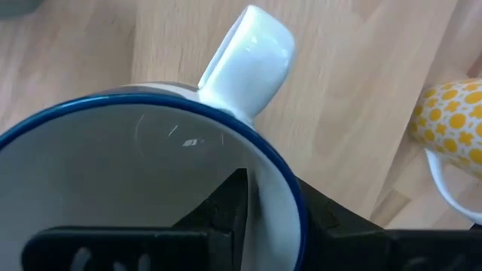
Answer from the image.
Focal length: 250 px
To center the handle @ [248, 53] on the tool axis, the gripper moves 0.8 cm to the left and 5.4 cm up.
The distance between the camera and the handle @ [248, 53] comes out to 8.5 cm.
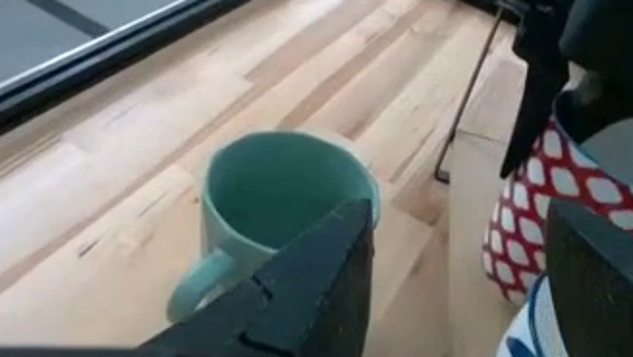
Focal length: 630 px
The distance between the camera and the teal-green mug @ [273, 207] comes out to 36.7 cm.
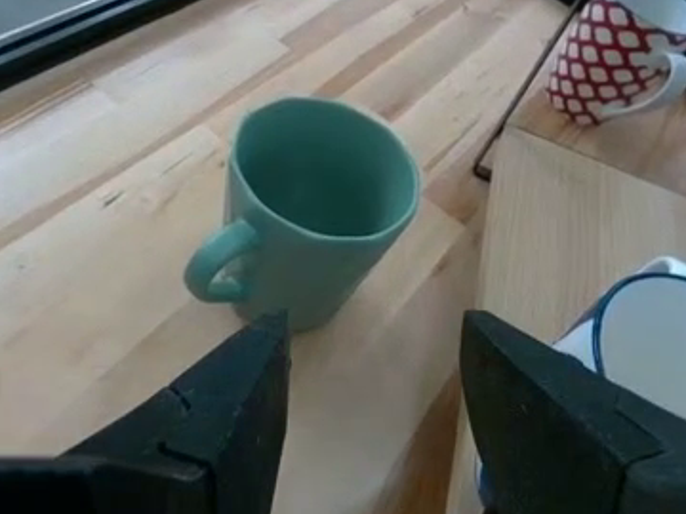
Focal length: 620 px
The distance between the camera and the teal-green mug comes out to 35.4 cm.
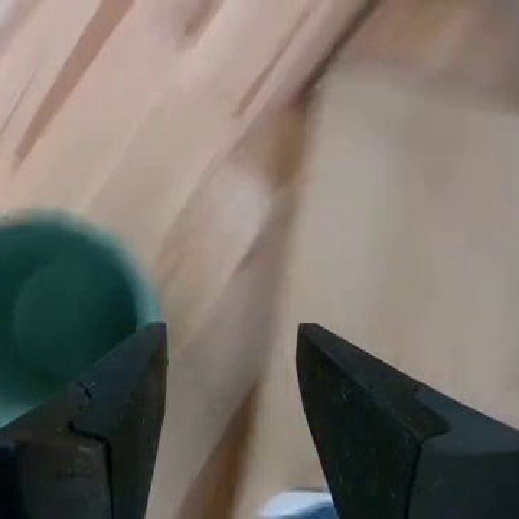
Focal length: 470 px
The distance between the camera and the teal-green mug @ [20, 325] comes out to 25.1 cm.
